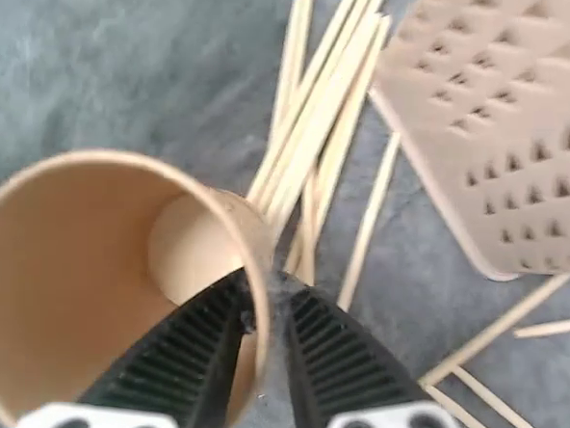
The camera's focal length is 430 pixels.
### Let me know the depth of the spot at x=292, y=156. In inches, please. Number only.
9.0

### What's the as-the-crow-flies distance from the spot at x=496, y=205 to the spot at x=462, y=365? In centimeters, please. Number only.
8.9

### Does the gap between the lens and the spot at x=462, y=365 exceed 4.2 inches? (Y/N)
Y

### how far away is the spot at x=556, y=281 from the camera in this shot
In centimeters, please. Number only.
23.7

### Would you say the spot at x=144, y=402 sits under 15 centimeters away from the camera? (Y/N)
Y

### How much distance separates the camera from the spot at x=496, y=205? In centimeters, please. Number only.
19.3

